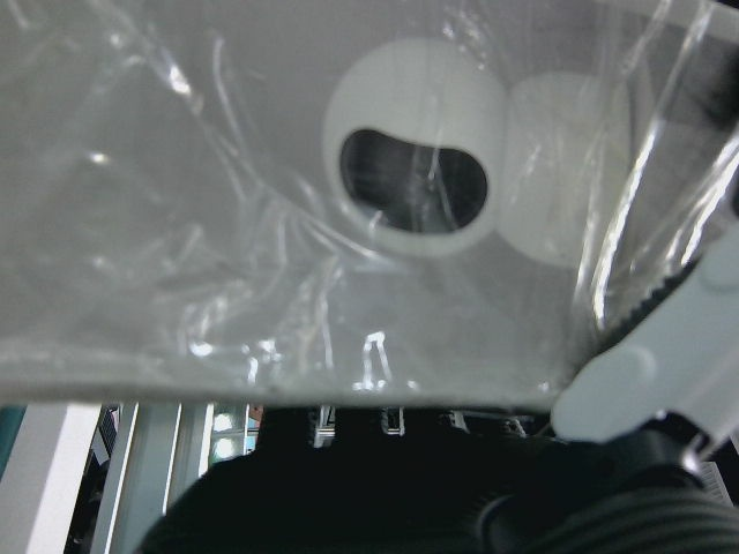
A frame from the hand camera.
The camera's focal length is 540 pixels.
Relative to the camera, the surface at (23, 374) sits at a depth of 19.4 cm.
Looking through the camera, the surface at (64, 351) is about 20.0 cm away.
The actual distance between the surface at (64, 351) and the surface at (299, 492) is close to 10.5 cm.
Taking depth into account, the surface at (241, 489) and the surface at (79, 356) are 8.3 cm apart.
The vector from the surface at (36, 386) to the surface at (23, 374) has a length of 0.6 cm.
The surface at (299, 492) is at a depth of 17.1 cm.
The distance between the lens and the surface at (79, 356) is 20.0 cm.
Along the camera's viewing axis, the surface at (241, 489) is 17.3 cm out.
